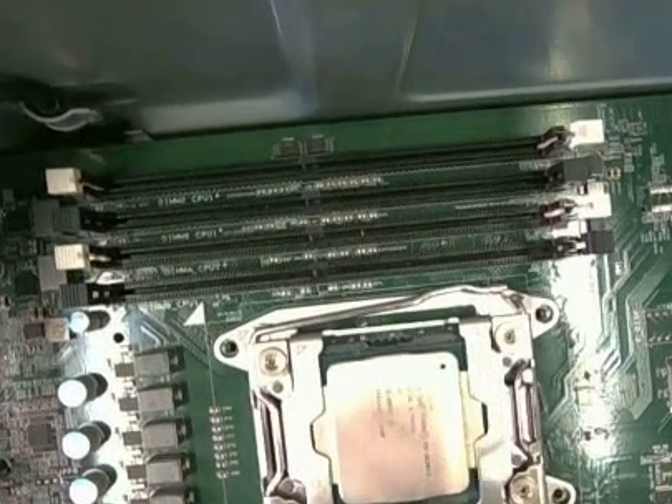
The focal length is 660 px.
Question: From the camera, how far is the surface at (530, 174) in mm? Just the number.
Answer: 193

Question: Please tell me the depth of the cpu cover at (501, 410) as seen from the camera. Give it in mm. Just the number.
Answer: 185

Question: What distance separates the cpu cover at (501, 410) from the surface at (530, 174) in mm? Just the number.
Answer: 70

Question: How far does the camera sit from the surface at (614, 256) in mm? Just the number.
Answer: 194

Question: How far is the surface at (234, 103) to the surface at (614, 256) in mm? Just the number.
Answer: 120

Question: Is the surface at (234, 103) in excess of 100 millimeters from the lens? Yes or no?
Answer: Yes.

